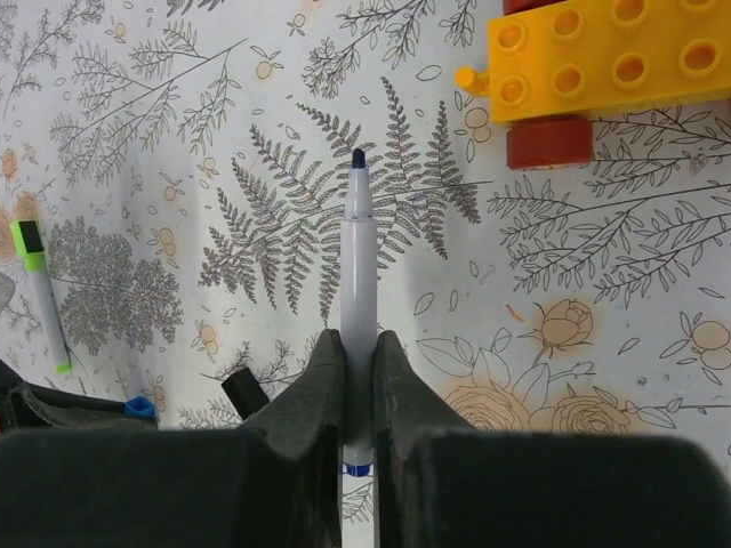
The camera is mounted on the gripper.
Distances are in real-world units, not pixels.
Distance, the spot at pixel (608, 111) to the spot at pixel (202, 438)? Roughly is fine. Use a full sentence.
As the crow flies, the spot at pixel (608, 111) to the spot at pixel (202, 438) is 156 mm.
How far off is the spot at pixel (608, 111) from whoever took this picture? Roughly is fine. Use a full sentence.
From the look of it, the spot at pixel (608, 111) is 150 mm from the camera.
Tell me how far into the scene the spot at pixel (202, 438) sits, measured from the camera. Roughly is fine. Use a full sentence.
The spot at pixel (202, 438) appears at a camera distance of 34 mm.
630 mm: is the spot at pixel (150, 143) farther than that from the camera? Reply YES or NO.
NO
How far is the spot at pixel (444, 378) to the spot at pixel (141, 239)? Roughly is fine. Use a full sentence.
A straight line from the spot at pixel (444, 378) to the spot at pixel (141, 239) would be 194 mm long.
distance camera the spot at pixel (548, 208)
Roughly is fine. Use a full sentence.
The spot at pixel (548, 208) lies at roughly 179 mm from the camera.
